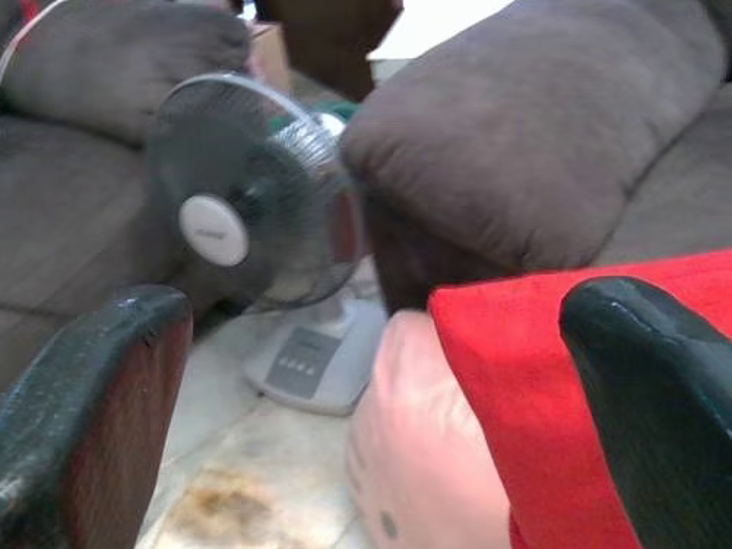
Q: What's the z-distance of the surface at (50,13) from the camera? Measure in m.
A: About 1.028 metres
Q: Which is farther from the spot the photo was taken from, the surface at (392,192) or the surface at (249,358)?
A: The surface at (249,358)
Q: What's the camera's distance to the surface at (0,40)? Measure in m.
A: About 1.038 metres
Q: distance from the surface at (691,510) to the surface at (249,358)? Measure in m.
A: About 0.997 metres
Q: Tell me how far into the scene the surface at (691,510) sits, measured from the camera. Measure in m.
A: About 0.071 metres
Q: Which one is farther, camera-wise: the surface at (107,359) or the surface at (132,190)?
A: The surface at (132,190)
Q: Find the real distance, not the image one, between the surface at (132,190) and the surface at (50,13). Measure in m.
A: About 0.456 metres
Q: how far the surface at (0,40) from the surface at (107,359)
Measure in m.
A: About 1.233 metres
